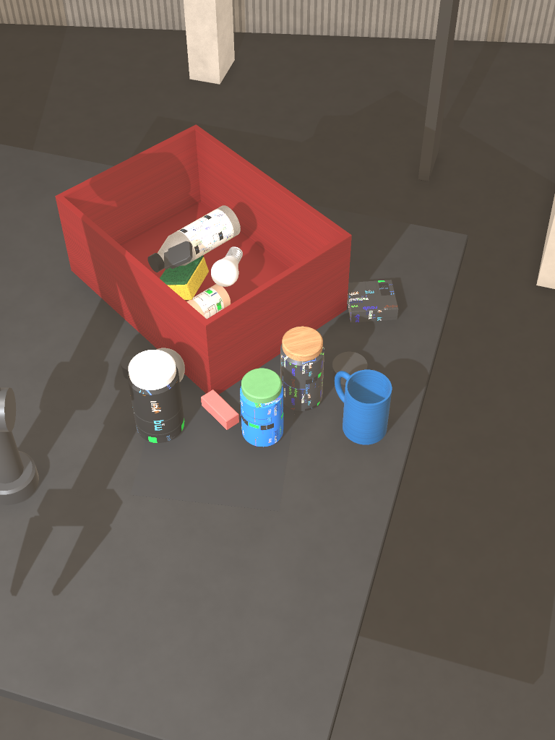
Operator: Please compare the spot at pixel (467, 442) and the jar near (261, 407) and say which is nearer to the camera.
Robot: the jar near (261, 407)
Operator: How far into the scene is the cylinder near (348, 364), counting from the camera?
Robot: 1.64m
Operator: Quick one: depth of the plug near (178, 255)?
Robot: 1.66m
Operator: So how far away from us is the spot at pixel (17, 475) in this picture?
Robot: 1.47m
Operator: Based on this photo, what's the distance between the spot at pixel (152, 454) and the plug near (178, 255)?
Robot: 0.34m
Operator: If I drew a straight line from the cylinder near (348, 364) to the jar near (261, 407), how long would it be?
Robot: 0.22m
Operator: What's the z-distance of the spot at pixel (152, 454) from the camera?
Robot: 1.55m
Operator: how far away is the spot at pixel (338, 256) from the camera in this shot
Robot: 1.63m
